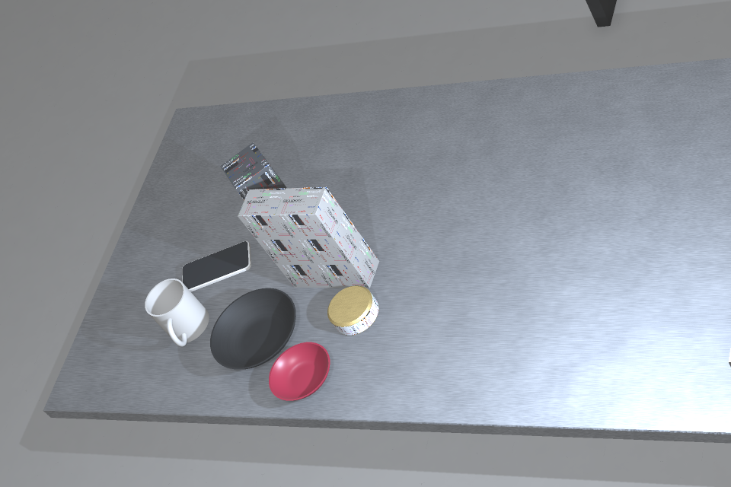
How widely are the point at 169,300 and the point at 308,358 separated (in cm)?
33.2

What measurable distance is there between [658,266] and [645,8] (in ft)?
4.769

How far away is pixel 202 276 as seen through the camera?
9.175 feet

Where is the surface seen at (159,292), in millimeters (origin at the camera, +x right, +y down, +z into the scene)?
(-374, 89, 2722)

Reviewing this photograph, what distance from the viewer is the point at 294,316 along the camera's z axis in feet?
8.521

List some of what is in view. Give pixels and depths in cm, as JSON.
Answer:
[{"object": "mug", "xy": [177, 311], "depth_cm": 266.1}]

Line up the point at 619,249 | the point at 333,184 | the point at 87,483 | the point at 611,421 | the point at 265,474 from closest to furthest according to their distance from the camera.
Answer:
the point at 611,421
the point at 619,249
the point at 333,184
the point at 265,474
the point at 87,483

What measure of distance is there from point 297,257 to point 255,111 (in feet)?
1.777

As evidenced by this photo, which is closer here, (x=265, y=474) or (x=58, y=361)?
(x=265, y=474)

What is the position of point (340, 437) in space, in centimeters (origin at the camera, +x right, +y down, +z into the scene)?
(-5.4, 42.5, 327.0)

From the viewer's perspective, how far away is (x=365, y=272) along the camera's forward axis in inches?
102.15

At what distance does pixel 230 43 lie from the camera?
169.85 inches

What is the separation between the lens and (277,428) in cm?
336.3

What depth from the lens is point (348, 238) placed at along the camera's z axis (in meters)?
2.545

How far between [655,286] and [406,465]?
0.970 m

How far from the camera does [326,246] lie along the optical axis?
2531 millimetres

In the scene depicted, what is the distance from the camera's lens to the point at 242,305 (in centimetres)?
268.1
